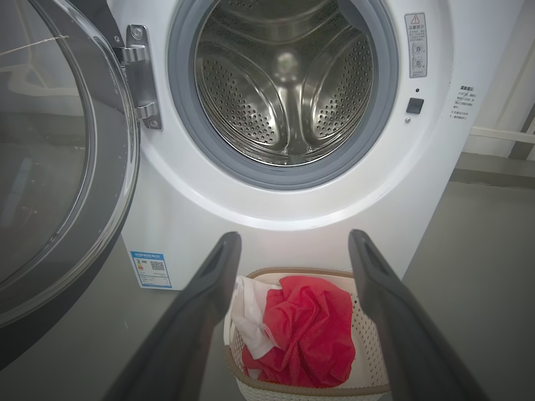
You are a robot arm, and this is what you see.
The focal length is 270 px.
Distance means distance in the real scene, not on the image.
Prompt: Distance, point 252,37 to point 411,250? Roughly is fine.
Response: Approximately 636 mm.

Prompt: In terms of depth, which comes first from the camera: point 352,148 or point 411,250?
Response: Point 352,148 is nearer.

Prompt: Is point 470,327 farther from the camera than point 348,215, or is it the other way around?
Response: Point 470,327 is further away.

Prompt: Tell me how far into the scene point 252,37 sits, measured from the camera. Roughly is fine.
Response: Around 700 mm.

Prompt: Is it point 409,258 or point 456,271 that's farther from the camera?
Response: The more distant is point 456,271.

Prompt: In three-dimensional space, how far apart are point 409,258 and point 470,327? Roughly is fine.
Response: Approximately 279 mm.

